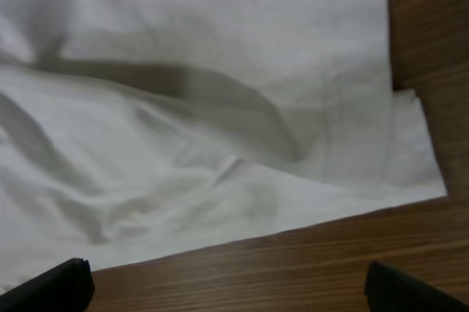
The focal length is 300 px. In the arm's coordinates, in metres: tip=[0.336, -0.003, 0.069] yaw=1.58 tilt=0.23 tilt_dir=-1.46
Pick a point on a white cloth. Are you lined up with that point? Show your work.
White cloth: pixel (226, 132)
Going straight down, the gripper lands at: (262, 167)
Gap right in the picture ≈ -0.021 m
Gap up in the picture ≈ 0.019 m
Picture right, in the arm's axes = (cos(yaw), sin(yaw)) = (cos(1.58), sin(1.58)) = (-0.009, 1.000)
Picture up, in the arm's axes = (-sin(yaw), cos(yaw)) = (-1.000, -0.009)
Move = gap right * picture right + gap up * picture up = -0.021 * (-0.009, 1.000) + 0.019 * (-1.000, -0.009) = (-0.019, -0.021) m
Target = tip + move = (0.336, -0.003) + (-0.019, -0.021) = (0.317, -0.024) m
Length of the move = sqrt((-0.019)^2 + (-0.021)^2) = 0.028 m
Lined up (within 0.02 m)? 0.028 >= 0.02, so no
